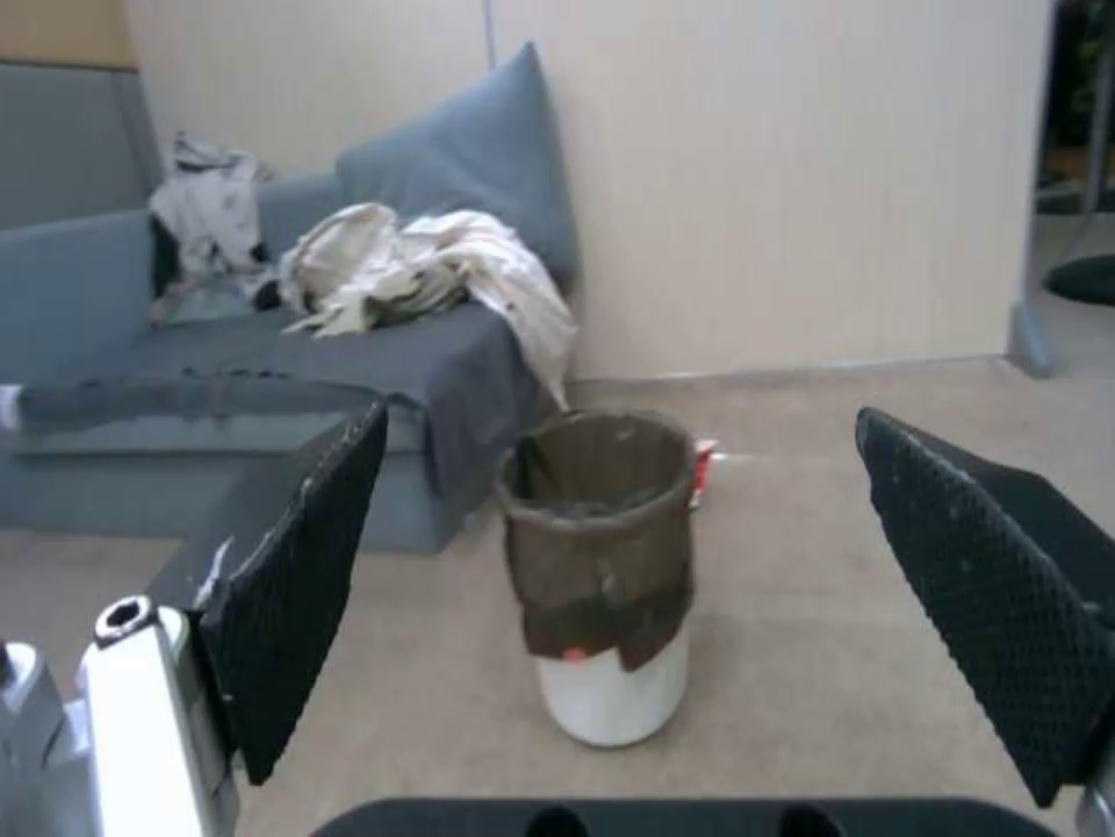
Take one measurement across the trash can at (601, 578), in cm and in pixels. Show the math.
Actual size ≈ 20.5 cm
Edge pixels: (511, 578), (692, 578)
Size in pixels = 692 − 511 = 181 px
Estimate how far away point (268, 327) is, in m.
1.44
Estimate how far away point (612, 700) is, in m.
0.63
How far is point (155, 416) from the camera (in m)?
1.17
